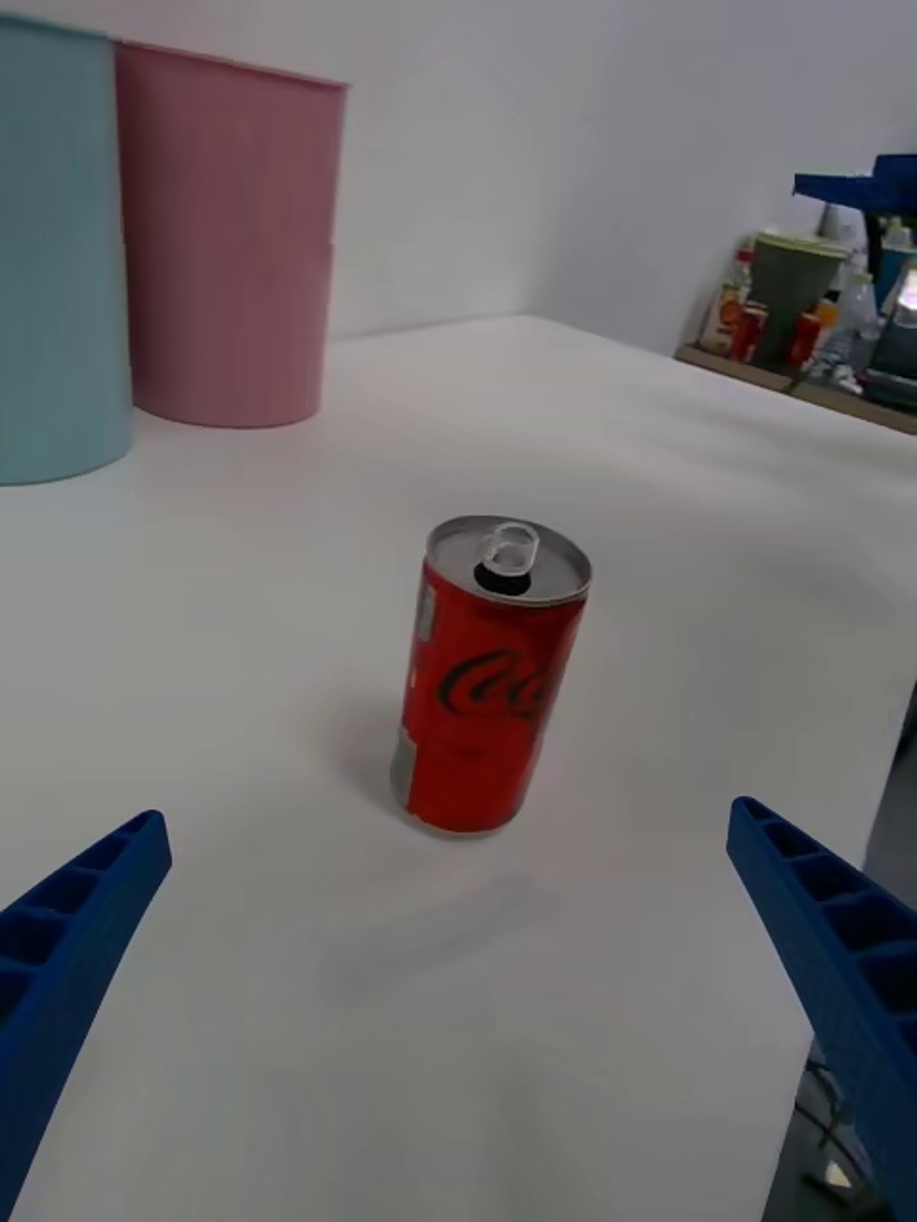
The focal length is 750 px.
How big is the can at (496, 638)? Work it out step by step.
Actual span ≈ 11.0 cm
Edges: (467, 834), (514, 520)
Span in pixels = √((514 - 467)² + (834 - 520)²) = 317 px
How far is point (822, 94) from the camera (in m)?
1.524
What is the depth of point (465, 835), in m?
0.264
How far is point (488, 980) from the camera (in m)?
0.220
